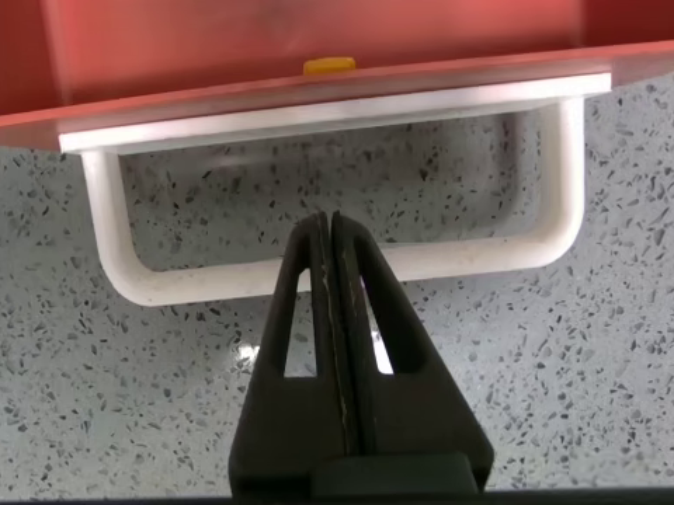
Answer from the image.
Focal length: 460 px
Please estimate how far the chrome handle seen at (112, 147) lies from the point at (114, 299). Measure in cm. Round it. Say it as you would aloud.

Chrome handle not visible

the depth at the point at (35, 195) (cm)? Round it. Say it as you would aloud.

Sixteen centimetres

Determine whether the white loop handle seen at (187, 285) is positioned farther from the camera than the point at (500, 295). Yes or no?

No

